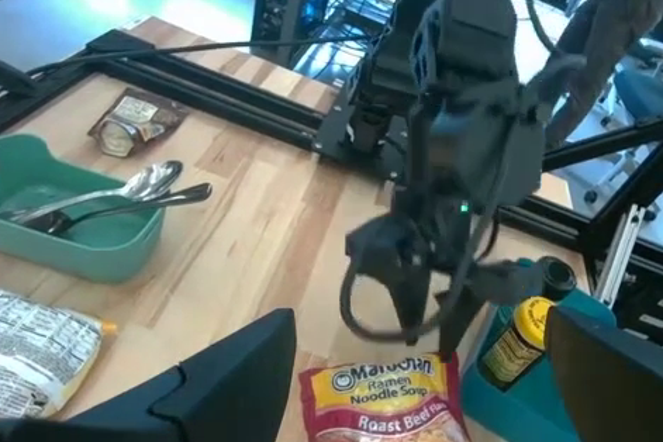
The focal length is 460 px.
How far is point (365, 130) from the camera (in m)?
0.592
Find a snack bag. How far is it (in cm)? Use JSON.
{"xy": [382, 414], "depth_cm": 36.2}
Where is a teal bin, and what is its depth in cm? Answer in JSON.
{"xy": [10, 176], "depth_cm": 41.7}
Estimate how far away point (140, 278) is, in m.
0.422
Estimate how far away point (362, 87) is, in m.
0.553
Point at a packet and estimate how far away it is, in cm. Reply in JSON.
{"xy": [123, 138], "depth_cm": 49.9}
